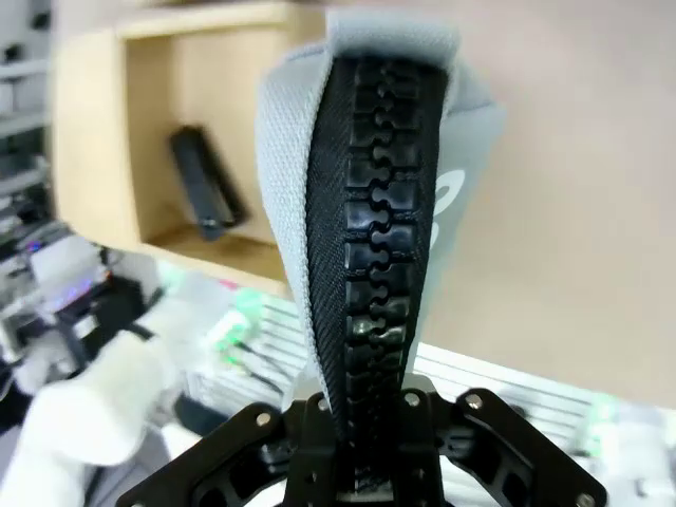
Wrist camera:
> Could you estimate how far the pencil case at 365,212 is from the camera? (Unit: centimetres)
roughly 7.9 cm
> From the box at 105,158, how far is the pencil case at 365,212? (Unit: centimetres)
roughly 38.0 cm
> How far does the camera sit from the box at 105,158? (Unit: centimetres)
roughly 34.6 cm
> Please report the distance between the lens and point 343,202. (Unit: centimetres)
roughly 7.9 cm
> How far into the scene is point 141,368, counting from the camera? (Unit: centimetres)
roughly 48.9 cm
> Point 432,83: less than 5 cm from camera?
nope
